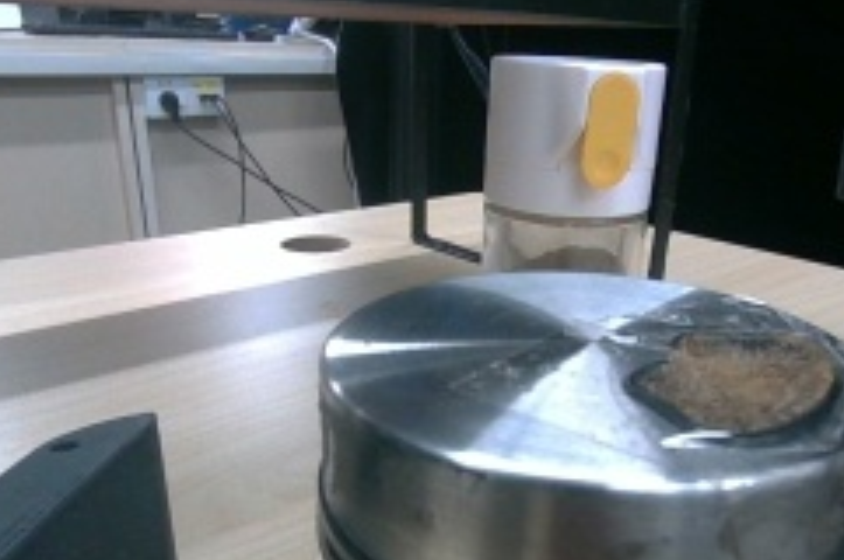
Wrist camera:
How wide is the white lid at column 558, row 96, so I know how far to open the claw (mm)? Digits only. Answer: 64
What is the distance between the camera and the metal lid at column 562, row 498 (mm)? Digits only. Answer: 74
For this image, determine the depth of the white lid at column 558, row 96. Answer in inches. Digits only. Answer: 10.6
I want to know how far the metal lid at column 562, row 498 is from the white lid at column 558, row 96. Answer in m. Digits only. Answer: 0.225
